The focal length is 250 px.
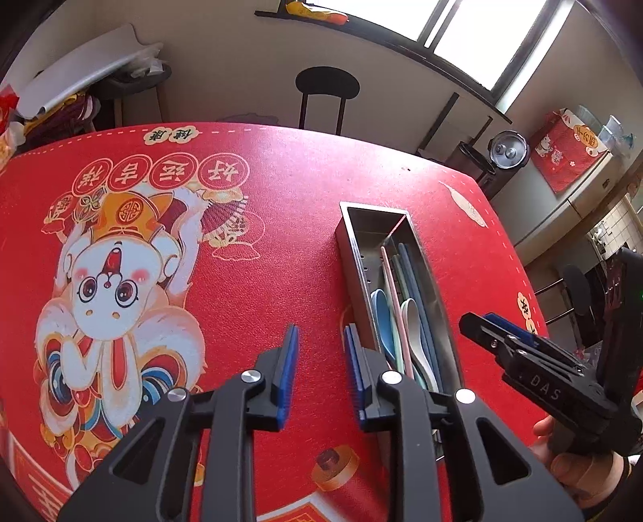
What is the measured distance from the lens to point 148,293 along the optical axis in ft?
0.638

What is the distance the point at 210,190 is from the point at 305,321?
0.197 meters

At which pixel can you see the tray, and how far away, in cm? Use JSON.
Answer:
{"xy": [349, 240], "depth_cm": 24.4}

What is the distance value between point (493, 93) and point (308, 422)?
1.899 meters

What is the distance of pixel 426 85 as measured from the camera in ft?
2.967

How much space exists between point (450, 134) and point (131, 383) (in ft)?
5.470

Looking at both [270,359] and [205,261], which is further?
[205,261]

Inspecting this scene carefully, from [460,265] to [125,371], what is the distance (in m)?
0.446

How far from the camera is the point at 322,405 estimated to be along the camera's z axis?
194 millimetres

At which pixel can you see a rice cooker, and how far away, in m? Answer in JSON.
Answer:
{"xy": [508, 150], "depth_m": 1.012}

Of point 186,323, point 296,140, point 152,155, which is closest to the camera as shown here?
point 186,323

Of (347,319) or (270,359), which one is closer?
(270,359)

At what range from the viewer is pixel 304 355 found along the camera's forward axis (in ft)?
0.702

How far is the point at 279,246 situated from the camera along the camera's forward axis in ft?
0.868

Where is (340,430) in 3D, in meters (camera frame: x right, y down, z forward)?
(0.019, 0.145, 0.185)

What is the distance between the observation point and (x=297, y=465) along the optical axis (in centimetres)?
15.9

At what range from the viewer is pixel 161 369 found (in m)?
0.167

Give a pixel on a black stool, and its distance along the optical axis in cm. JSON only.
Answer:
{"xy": [327, 86], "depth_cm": 69.3}

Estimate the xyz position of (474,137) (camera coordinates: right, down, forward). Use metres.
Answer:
(0.990, -0.829, 1.187)

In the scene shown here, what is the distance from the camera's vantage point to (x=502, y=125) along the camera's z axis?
107.9cm
